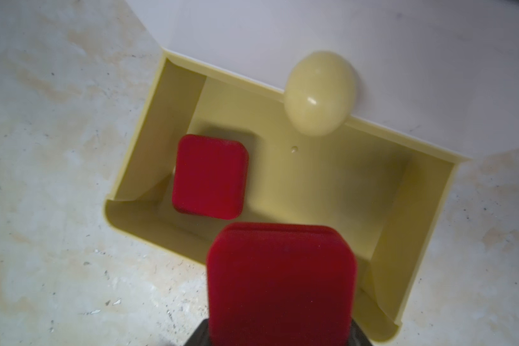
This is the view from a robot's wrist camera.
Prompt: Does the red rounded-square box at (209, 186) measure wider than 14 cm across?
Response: no

